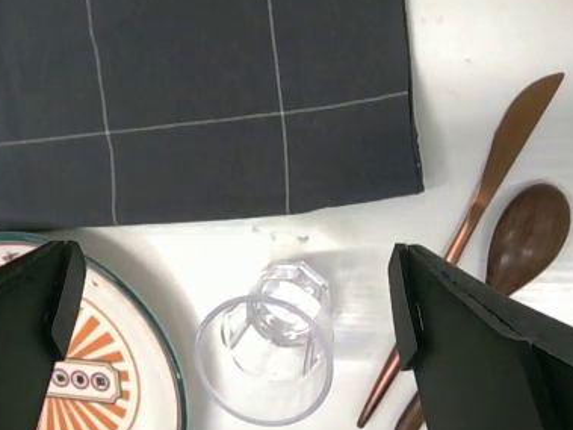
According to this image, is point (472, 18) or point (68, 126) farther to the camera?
point (68, 126)

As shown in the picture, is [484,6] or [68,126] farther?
[68,126]

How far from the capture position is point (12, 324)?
0.373 feet

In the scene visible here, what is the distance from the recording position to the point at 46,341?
132 millimetres

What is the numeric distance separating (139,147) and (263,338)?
126 millimetres

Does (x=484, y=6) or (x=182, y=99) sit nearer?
(x=484, y=6)

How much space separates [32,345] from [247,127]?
0.661ft

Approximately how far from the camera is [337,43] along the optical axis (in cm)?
28.8

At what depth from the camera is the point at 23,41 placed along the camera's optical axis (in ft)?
1.043

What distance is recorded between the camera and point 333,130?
299mm

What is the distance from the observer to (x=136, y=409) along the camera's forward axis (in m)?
0.370

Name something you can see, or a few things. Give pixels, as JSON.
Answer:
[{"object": "glass", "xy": [266, 352]}]

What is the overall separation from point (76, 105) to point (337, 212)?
15.6 centimetres

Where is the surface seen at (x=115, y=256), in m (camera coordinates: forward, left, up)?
(0.348, 0.101, -0.024)

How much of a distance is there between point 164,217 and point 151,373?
10.2cm

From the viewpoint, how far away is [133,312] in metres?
0.346

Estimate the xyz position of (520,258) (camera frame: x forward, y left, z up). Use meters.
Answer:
(0.293, -0.113, -0.020)

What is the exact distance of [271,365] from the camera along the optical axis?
0.333m
